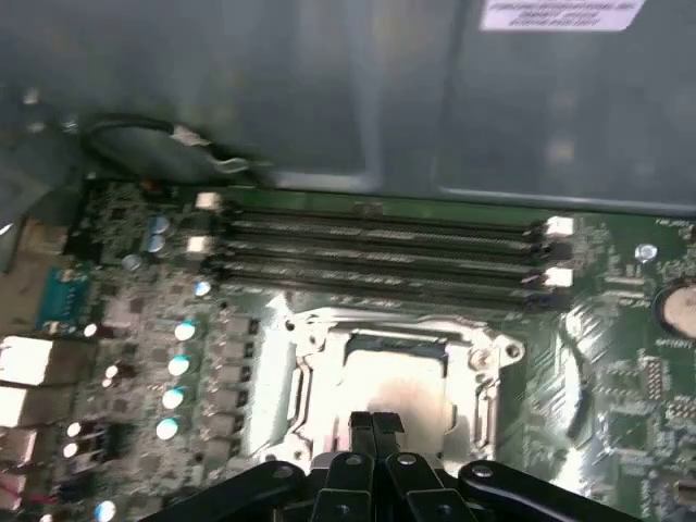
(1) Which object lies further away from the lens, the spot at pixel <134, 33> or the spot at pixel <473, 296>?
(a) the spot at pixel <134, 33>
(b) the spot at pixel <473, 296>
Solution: (b)
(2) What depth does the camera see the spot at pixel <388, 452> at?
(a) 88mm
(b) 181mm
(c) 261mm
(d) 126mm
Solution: (d)
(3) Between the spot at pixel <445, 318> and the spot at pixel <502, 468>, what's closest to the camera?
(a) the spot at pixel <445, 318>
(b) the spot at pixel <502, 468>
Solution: (b)
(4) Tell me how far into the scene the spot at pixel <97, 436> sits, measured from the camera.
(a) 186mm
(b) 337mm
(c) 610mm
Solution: (a)
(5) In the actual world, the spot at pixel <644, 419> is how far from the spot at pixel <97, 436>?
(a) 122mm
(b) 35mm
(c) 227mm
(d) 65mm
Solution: (c)
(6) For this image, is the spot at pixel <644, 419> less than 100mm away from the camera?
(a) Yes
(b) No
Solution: (b)
